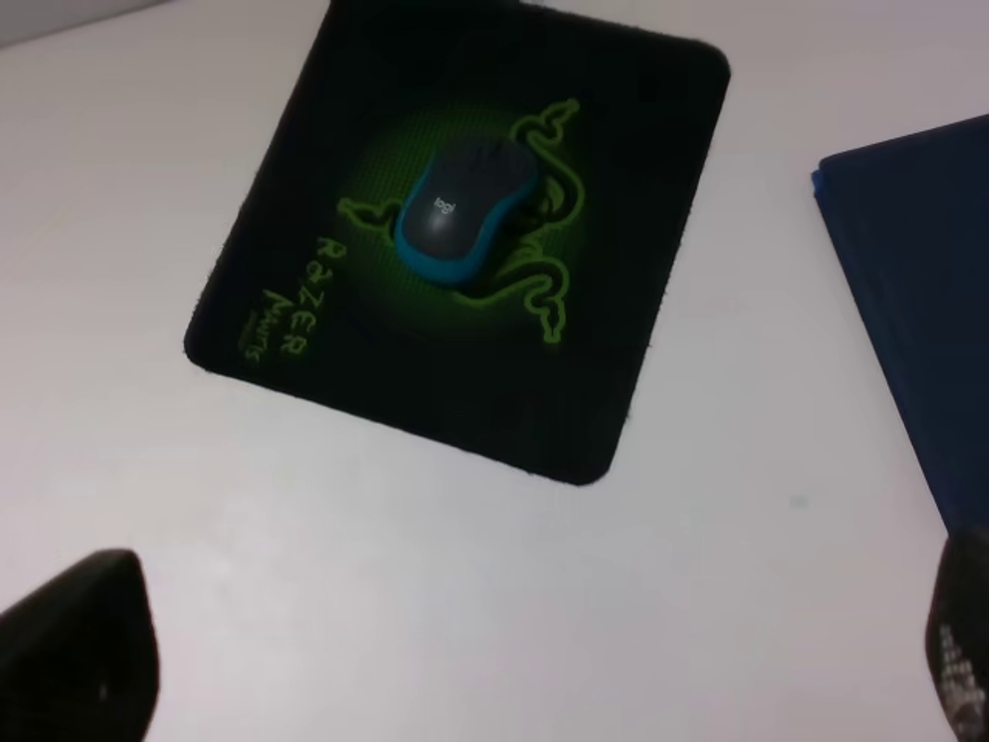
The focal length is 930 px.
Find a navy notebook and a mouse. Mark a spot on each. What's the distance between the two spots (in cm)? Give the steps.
Navy notebook: at (904, 201), depth ≈ 50.3 cm
Mouse: at (475, 178), depth ≈ 50.1 cm
Gap across the image ≈ 22.9 cm
Depth gap = 50.3 − 50.1 = 0.2 cm
Straight-line distance = √(gap across the image² + depth gap²) = √(22.9² + 0.2²) = 22.9 cm
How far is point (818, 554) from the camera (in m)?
0.466
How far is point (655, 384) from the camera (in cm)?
49.8
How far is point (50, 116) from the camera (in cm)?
57.8
